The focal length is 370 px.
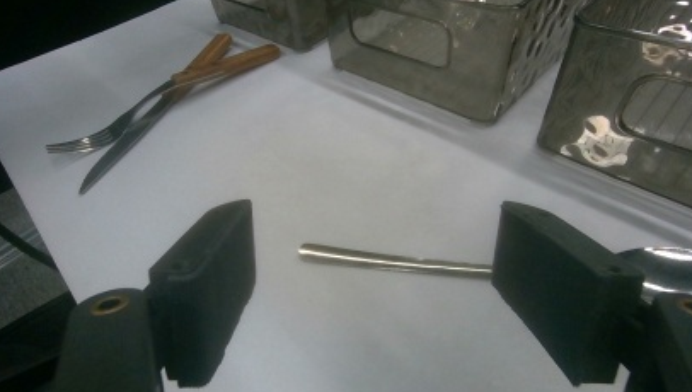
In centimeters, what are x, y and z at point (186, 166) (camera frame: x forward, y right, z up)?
(25.4, -11.0, 2.1)

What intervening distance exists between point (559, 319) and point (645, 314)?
15 millimetres

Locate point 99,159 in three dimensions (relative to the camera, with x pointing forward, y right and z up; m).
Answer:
(0.269, -0.182, 0.027)

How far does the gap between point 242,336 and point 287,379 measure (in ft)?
0.10

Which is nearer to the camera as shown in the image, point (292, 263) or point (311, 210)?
point (292, 263)

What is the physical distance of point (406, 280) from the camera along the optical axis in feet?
0.59

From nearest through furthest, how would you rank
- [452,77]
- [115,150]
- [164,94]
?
[452,77] < [115,150] < [164,94]

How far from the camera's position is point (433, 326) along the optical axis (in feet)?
0.53

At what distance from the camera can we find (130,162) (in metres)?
0.27

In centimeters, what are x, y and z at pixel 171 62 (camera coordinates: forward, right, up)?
(36.4, -17.3, 13.3)

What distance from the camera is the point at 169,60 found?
366mm

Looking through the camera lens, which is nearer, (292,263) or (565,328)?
(565,328)

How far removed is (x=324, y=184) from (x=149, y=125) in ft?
0.55

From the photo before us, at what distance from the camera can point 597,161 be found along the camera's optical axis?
0.660 feet

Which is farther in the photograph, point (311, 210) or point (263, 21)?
point (263, 21)

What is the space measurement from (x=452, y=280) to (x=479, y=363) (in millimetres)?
38

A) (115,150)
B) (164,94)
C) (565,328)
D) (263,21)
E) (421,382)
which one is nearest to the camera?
(565,328)

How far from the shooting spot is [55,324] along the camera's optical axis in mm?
333

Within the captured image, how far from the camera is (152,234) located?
216 millimetres

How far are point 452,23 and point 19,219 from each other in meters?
1.42

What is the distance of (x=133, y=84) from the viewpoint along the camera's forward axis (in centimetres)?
34.2

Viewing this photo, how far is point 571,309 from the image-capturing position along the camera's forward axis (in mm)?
73

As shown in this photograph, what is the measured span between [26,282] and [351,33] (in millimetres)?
1243
